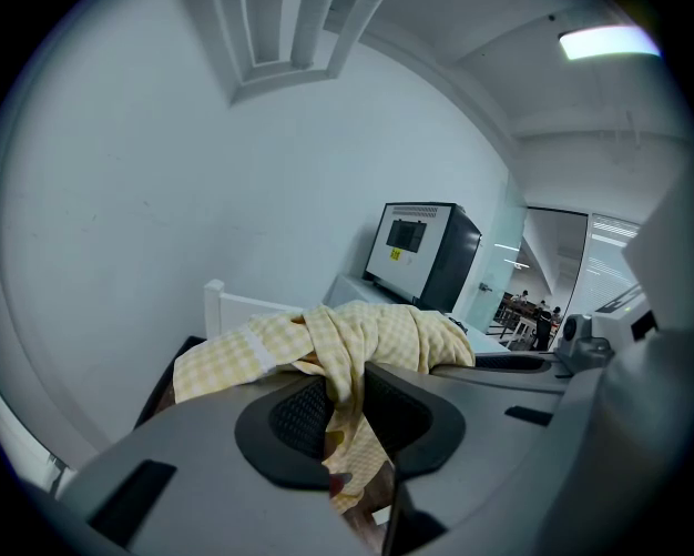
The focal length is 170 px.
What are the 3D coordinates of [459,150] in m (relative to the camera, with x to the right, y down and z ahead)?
(0.982, -1.119, 1.094)

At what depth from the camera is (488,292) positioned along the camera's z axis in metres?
1.663

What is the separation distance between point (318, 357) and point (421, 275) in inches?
26.16

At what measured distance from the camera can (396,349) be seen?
0.351 feet

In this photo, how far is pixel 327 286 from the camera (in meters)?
1.096

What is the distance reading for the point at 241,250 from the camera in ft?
2.808

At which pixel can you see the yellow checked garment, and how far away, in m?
(365, 336), 0.101 m

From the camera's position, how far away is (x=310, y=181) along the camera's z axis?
0.874 m

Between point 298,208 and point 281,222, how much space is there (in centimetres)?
13.0

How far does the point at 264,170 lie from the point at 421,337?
105.0cm

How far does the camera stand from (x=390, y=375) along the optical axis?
0.264ft

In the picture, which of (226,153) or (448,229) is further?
(226,153)

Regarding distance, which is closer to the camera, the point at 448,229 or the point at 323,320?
the point at 323,320

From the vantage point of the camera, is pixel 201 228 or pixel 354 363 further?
pixel 201 228

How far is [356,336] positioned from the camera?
0.320 ft

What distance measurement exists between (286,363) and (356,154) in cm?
115.6

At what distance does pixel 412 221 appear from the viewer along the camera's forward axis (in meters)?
0.731

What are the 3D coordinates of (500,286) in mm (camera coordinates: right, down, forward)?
(2059, 112, 1784)
